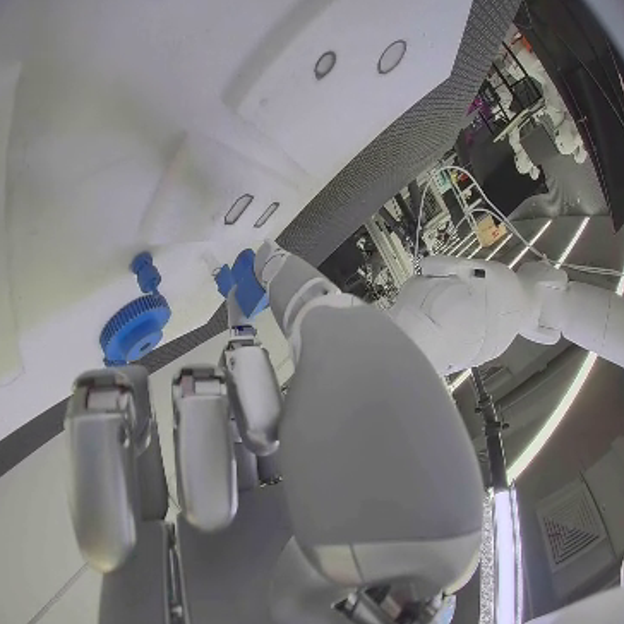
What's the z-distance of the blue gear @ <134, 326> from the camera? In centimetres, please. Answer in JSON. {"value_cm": 14.2}
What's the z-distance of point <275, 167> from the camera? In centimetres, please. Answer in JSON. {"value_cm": 13.9}
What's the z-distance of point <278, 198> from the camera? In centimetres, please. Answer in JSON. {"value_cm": 17.4}
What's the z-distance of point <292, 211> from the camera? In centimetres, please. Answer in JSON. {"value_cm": 22.3}
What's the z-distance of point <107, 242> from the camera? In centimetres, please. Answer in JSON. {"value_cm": 8.4}
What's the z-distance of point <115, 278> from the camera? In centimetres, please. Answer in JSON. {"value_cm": 10.7}
